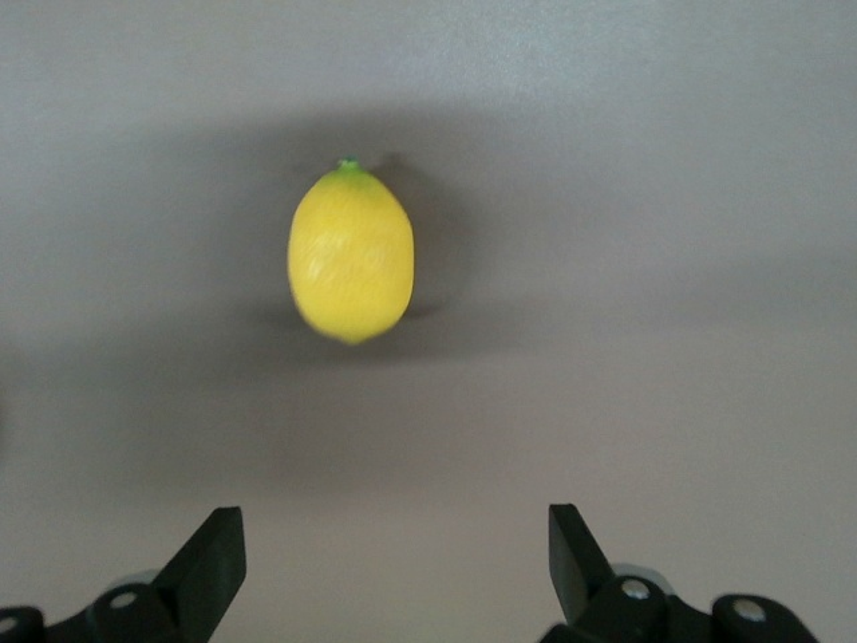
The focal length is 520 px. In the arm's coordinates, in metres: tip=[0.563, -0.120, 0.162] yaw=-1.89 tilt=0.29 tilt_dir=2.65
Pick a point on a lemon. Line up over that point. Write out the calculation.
Lemon: pixel (352, 235)
Going straight down, the gripper lands at: (425, 310)
Error right in the image ~ -0.031 m
Error up in the image ~ 0.061 m
Image right, in the arm's axes = (cos(yaw), sin(yaw)) = (cos(-1.89), sin(-1.89)) = (-0.314, -0.949)
Image up, in the arm's axes = (-sin(yaw), cos(yaw)) = (0.949, -0.314)
Move = error right * image right + error up * image up = -0.031 * (-0.314, -0.949) + 0.061 * (0.949, -0.314) = (0.068, 0.010) m
Goal = tip + move = (0.563, -0.120) + (0.068, 0.010) = (0.631, -0.110) m
Length of the move = sqrt(0.068**2 + 0.010**2) = 0.069 m
Lined up already (within 0.02 m)? 0.069 >= 0.02, so no
